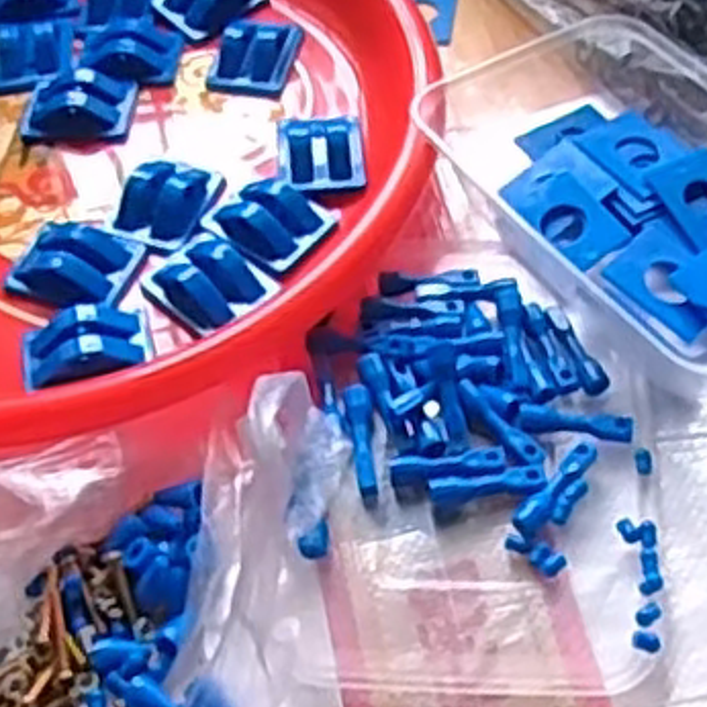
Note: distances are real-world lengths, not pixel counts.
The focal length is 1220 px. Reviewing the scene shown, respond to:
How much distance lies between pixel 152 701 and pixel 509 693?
0.332 feet

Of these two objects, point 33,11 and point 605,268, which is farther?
point 33,11

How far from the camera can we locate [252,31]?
0.526 m

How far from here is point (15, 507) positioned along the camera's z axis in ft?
1.240

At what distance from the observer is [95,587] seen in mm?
382

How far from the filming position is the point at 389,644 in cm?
37.1

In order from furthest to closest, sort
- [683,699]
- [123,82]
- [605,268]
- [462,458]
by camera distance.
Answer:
[123,82] > [605,268] > [462,458] > [683,699]

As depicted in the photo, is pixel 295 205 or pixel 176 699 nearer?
pixel 176 699

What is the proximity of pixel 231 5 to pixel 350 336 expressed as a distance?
0.208 meters

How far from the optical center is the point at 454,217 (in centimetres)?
47.3

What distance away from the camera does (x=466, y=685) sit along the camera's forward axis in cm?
36.2

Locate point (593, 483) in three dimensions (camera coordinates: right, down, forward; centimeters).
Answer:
(7.8, 4.1, 39.5)

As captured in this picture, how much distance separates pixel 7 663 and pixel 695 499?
21.3 cm

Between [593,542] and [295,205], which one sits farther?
[295,205]

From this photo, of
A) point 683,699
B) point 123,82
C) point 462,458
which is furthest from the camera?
point 123,82

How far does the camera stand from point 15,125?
0.518 meters

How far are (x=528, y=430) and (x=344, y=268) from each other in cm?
9.0

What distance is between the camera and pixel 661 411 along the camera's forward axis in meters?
0.413

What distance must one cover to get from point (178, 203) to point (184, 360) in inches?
3.00

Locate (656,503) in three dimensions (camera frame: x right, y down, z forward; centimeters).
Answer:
(9.7, 4.7, 38.9)

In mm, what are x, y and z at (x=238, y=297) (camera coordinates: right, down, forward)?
(-41, -21, 445)

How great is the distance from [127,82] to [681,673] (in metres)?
0.329

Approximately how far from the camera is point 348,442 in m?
0.395
